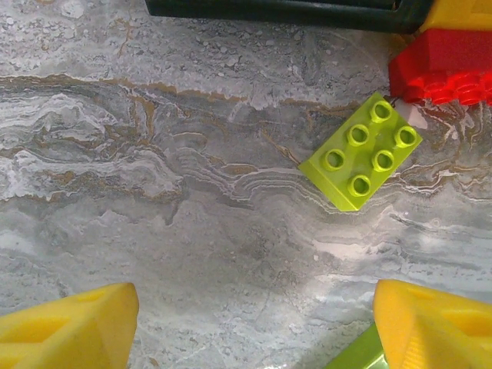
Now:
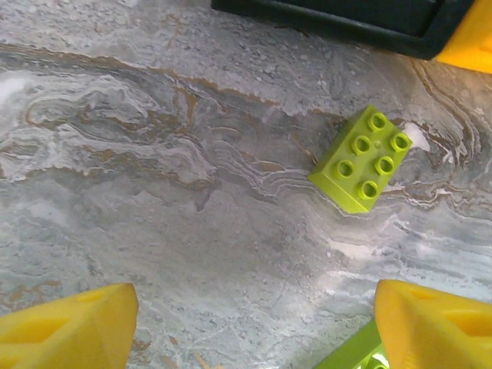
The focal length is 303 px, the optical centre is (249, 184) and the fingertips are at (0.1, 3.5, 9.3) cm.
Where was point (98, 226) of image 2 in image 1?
[66, 251]
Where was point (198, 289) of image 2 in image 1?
[175, 307]
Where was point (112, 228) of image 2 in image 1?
[80, 252]
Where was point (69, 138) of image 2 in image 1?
[28, 165]
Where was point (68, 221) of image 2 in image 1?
[36, 248]
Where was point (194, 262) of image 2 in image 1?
[168, 279]
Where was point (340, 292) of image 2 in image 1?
[332, 298]
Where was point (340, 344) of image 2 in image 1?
[336, 354]
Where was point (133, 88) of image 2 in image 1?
[87, 104]
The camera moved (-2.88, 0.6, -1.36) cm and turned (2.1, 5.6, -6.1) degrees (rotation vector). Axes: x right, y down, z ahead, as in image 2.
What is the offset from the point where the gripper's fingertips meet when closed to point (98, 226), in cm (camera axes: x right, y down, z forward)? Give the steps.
Same point in image 1: (66, 251)
Lens distortion: small
Without the rotation = (66, 251) rotated by (-2.1, -5.6, 6.1) degrees = (14, 245)
Shift in x = 14 − 98 = -84 px
Pixels from centre = 14 − 249 = -235 px
Depth = (focal length × move right − pixels from centre × move ahead) / shift = (303 × (-2.88) − (-235) × (-1.36)) / (-84) = (-872.64 − 319.6) / (-84) = -1192.24 / (-84) = 14.2 cm
Right of the camera = (x − centre x) × depth / focal length = (98 − 249) × 14.2 / 303 = -7.1 cm
Down from the camera = (y − centre y) × depth / focal length = (226 − 184) × 14.2 / 303 = 2.0 cm
Offset = (right, down, depth) − fingertips = (-7.1, 2.0, 14.2) − (0.1, 3.5, 9.3) = (-7.2, -1.5, 4.9) cm
Would closing now pinch that exact spot? no
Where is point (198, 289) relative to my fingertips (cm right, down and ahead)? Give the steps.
Same point in image 1: (175, 307)
Lens distortion: small
Without the rotation = (175, 307) rotated by (-2.1, -5.6, 6.1) degrees = (127, 314)
Shift in x = 127 − 198 = -71 px
Pixels from centre = 127 − 249 = -122 px
Depth = (focal length × move right − pixels from centre × move ahead) / shift = (303 × (-2.88) − (-122) × (-1.36)) / (-71) = (-872.64 − 165.92) / (-71) = -1038.56 / (-71) = 14.6 cm
Right of the camera = (x − centre x) × depth / focal length = (198 − 249) × 14.6 / 303 = -2.5 cm
Down from the camera = (y − centre y) × depth / focal length = (289 − 184) × 14.6 / 303 = 5.1 cm
Offset = (right, down, depth) − fingertips = (-2.5, 5.1, 14.6) − (0.1, 3.5, 9.3) = (-2.6, 1.6, 5.3) cm
Would closing now pinch that exact spot? no
